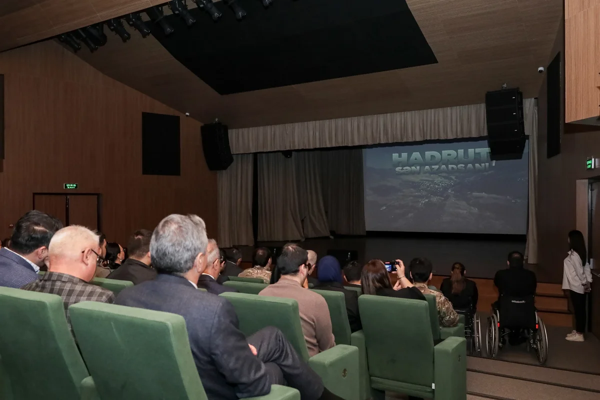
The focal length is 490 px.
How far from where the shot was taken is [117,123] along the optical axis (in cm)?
1035

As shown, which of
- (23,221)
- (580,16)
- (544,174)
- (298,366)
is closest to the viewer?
(298,366)

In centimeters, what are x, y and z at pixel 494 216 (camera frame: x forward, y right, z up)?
(1187, 468, -40)

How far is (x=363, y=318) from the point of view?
313 centimetres

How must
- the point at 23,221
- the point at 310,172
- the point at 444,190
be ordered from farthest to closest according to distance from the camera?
the point at 310,172 → the point at 444,190 → the point at 23,221

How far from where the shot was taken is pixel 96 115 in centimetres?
1007

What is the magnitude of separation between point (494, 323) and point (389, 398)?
145 centimetres

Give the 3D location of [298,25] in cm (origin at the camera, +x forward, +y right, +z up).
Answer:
(749, -3, 265)

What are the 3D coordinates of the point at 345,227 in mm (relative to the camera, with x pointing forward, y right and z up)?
(14844, 1376, -834)

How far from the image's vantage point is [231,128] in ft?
38.9

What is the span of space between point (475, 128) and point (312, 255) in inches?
231

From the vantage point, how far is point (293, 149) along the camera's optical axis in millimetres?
11102

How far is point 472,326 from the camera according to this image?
486cm

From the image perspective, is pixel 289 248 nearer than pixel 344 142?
Yes

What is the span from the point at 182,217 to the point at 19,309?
805 mm

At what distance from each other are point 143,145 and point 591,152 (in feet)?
27.9

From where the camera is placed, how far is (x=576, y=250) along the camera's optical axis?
5477mm

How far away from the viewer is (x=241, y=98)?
10.2m

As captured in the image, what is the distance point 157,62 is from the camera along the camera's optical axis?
943cm

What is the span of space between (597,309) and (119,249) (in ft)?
17.5

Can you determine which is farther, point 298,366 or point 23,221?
point 23,221

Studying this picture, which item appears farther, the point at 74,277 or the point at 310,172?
the point at 310,172

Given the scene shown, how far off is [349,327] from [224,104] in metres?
8.27
